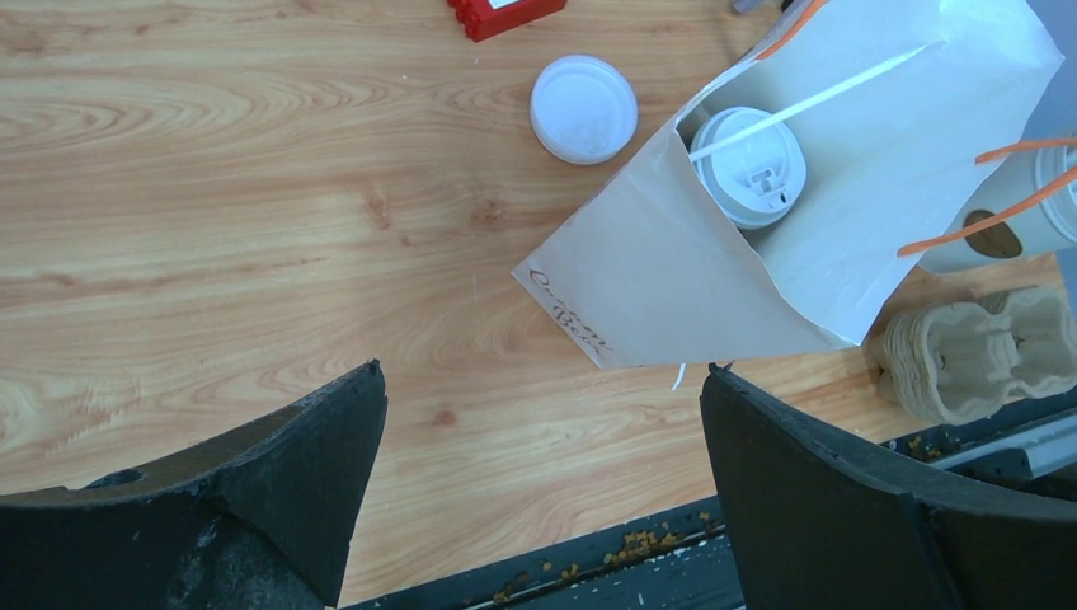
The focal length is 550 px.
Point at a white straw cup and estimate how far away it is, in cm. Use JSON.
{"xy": [1038, 231], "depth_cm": 48.3}
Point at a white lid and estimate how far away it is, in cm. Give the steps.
Position in the image: (584, 111)
Edge pixels: (543, 71), (620, 148)
Apparent size = √((620 - 543)² + (148 - 71)²) = 109 px
Real size ≈ 9.2 cm
Depth = focal length · real size / apparent size = 550 · 9.2 / 109 = 46.4 cm
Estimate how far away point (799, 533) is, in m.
0.09
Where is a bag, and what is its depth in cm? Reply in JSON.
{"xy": [903, 83], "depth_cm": 32.7}
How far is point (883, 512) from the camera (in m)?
0.07
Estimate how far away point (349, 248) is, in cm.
42.1
